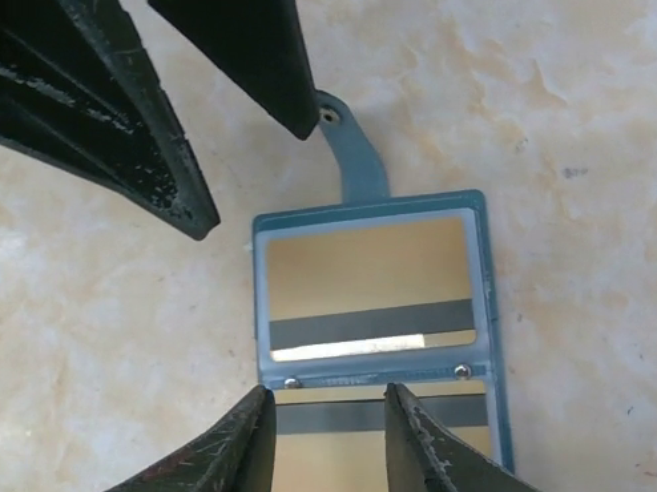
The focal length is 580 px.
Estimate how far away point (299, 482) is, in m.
0.22
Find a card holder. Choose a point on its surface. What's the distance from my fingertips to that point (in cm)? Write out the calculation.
Where the fingertips would meet: pixel (329, 398), depth ≈ 14.9 cm
Card holder: pixel (374, 265), depth ≈ 24.3 cm
Ahead = object depth − fingertip depth = 24.3 − 14.9 = 9.4 cm
Right of the fingertips ≈ 1.6 cm
Down from the fingertips ≈ -4.3 cm
Straight-line distance = √(ahead² + right² + down²) = √(9.4² + 1.6² + (-4.3)²) = 10.5 cm
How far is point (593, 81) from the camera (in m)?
0.25
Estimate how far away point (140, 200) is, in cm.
16.8
